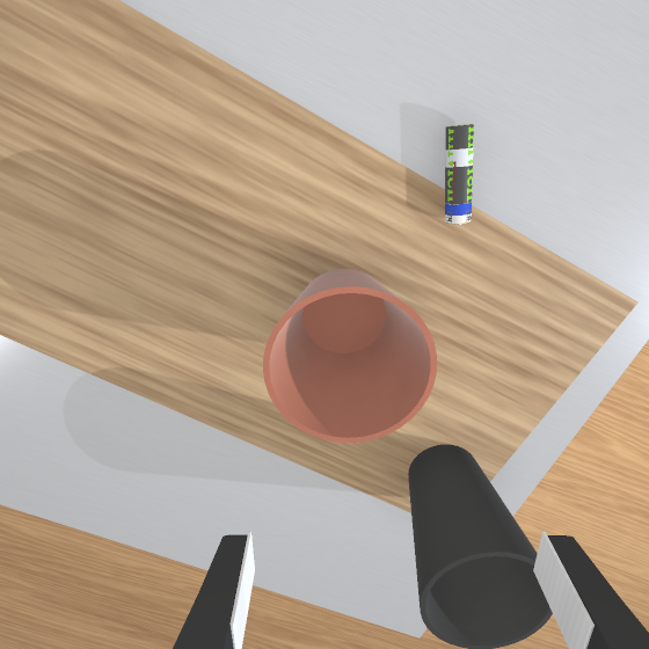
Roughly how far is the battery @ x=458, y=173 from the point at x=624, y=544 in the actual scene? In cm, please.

161.3 cm

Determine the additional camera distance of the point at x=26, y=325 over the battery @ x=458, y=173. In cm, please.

4.7 cm

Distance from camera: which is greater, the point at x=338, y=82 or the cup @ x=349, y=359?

the cup @ x=349, y=359

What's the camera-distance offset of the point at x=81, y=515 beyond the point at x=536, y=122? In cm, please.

10.0 cm

